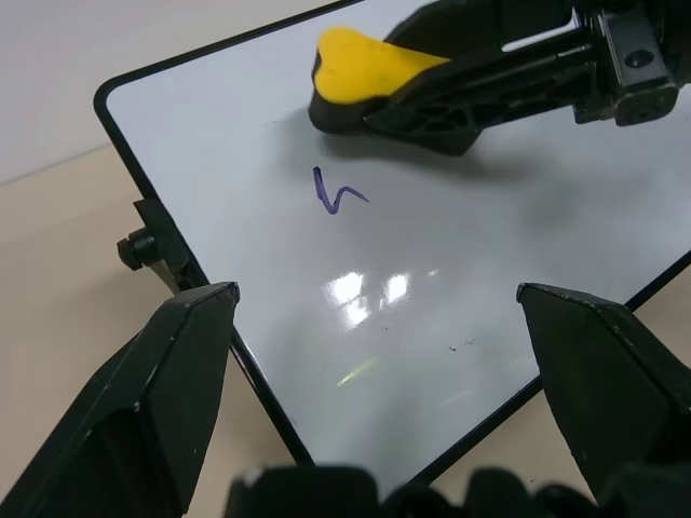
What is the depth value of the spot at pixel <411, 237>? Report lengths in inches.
Roughly 6.8 inches.
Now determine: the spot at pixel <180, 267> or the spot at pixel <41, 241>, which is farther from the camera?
The spot at pixel <41, 241>.
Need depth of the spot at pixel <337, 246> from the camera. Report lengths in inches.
Roughly 6.6 inches.
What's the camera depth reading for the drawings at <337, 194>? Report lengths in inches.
Roughly 6.9 inches.
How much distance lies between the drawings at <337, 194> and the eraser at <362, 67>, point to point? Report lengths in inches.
Roughly 1.9 inches.
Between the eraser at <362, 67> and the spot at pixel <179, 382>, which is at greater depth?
The eraser at <362, 67>.
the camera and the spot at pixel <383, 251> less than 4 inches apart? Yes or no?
No.
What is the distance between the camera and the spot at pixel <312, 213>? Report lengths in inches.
Roughly 6.7 inches.
